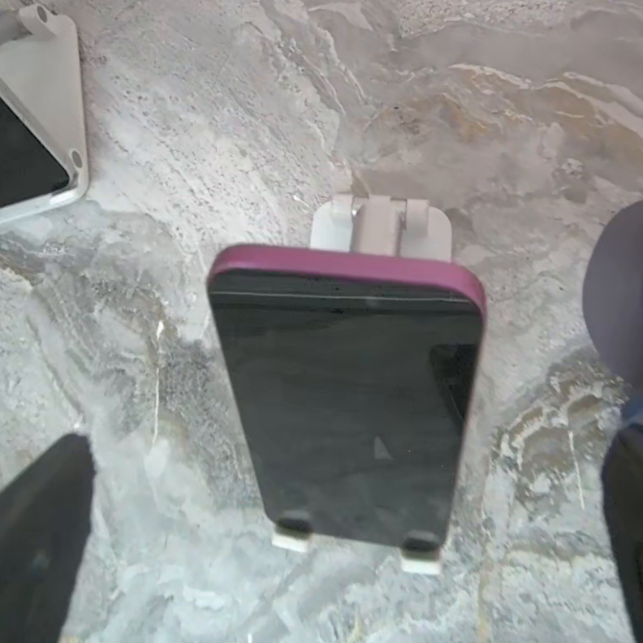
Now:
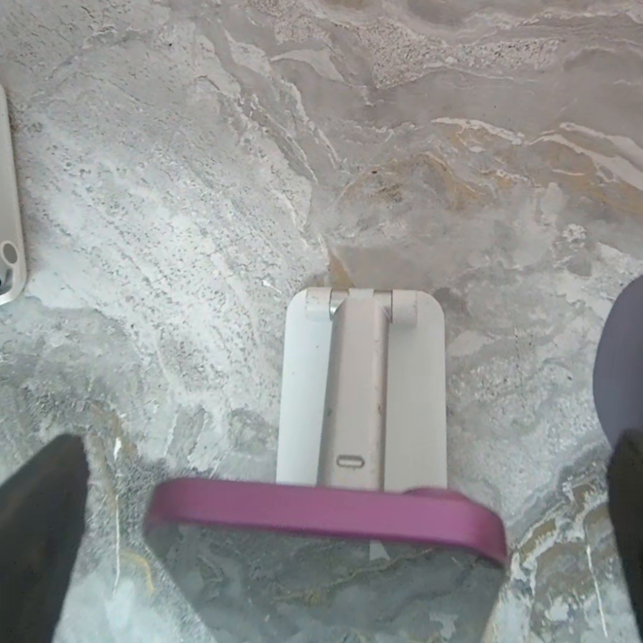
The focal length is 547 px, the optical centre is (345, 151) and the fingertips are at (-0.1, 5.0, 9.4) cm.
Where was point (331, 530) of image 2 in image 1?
[354, 278]
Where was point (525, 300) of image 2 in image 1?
[525, 221]
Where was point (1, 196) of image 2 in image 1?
[70, 114]
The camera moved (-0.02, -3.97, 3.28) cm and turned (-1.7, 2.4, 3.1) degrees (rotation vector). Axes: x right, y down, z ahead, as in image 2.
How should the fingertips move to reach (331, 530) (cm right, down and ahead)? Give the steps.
In image 1: (354, 278)
Lens distortion: small
Without the rotation = (354, 278) rotated by (1.7, -2.4, -3.1) degrees = (337, 261)
Parallax in y = 261 - 530 = -269 px
Pixels from centre = 261 - 151 = 110 px
Depth = (focal length · move down - pixels from centre · move ahead) / parallax = (547 · (-3.97) - 110 · 3.28) / (-269) = (-2171.59 - 360.8) / (-269) = -2532.39 / (-269) = 9.4 cm
Right of the camera ≈ -0.2 cm
Down from the camera ≈ 6.1 cm
From the fingertips = (right, down, depth) - fingertips = (-0.2, 6.1, 9.4) - (-0.1, 5.0, 9.4) = (-0.1, 1.1, 0.0) cm
Between the fingers? yes
